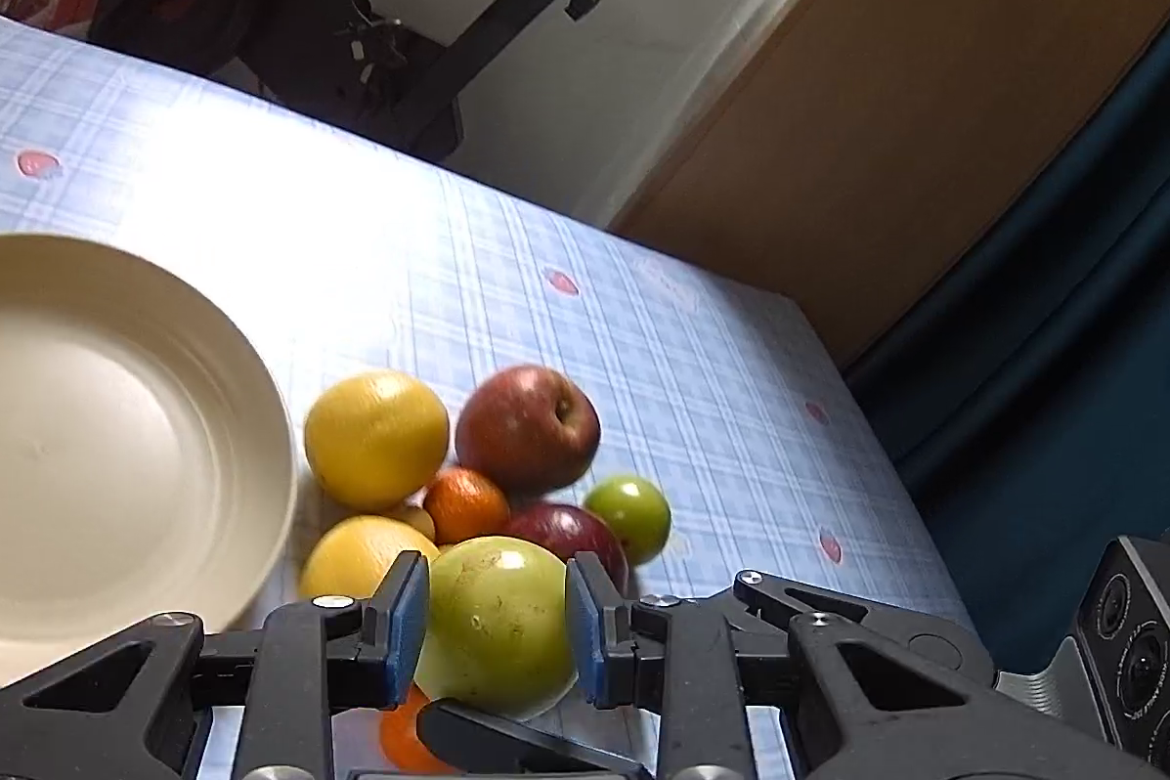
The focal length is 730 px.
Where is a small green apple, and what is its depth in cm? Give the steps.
Location: (628, 507)
Edge pixels: (606, 477), (663, 549)
Apparent size = √((663 − 606)² + (549 − 477)²) = 92 px
Actual size ≈ 4.5 cm
Distance from the camera = focal length × actual size / apparent size = 730 × 4.5 / 92 = 35.7 cm
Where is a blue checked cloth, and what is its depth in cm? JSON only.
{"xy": [118, 175], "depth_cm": 34.7}
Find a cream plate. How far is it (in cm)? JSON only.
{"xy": [21, 439], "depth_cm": 22.8}
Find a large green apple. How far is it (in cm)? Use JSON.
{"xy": [499, 627], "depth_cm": 14.6}
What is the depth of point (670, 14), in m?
1.126
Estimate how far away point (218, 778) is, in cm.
19.4
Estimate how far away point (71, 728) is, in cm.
6.1
